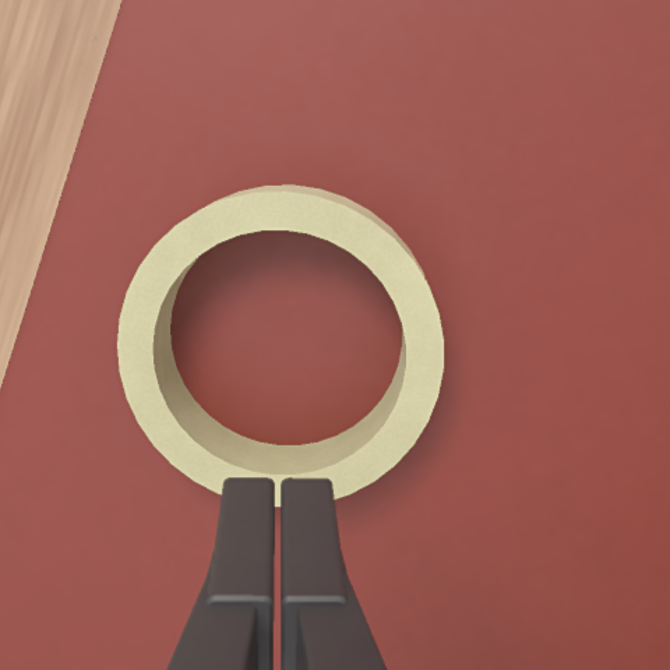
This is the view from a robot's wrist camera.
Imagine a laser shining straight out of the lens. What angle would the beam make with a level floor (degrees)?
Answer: 75
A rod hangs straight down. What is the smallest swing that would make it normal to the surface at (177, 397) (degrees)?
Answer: 90
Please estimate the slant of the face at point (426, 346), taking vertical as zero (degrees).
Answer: 90
